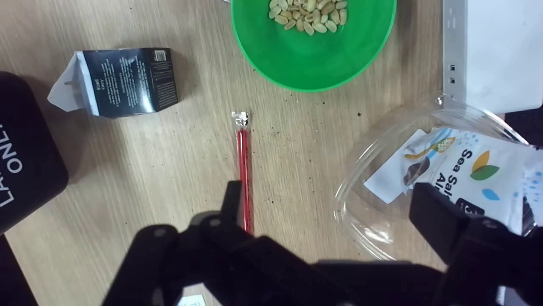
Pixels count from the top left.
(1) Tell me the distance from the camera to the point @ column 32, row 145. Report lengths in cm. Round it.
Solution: approx. 39 centimeters
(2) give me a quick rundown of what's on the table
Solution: A wooden tabletop holds a green bowl of nuts near the top, a small dark carton on the left and a thin red stick-shaped item in a clear wrapper in the middle. On the right there's a clear bowl with white printed packets in it, plus part of a white device above. A black object with white lettering sits at the left edge, and dark gripper parts show along the bottom.
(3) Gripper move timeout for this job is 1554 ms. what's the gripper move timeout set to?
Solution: 1554 ms
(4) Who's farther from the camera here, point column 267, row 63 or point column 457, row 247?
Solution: point column 267, row 63
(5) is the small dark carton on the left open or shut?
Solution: It's open, with a white flap sticking out at one end.
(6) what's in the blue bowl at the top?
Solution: The bowl at the top is green, not blue, and it has nuts in it.
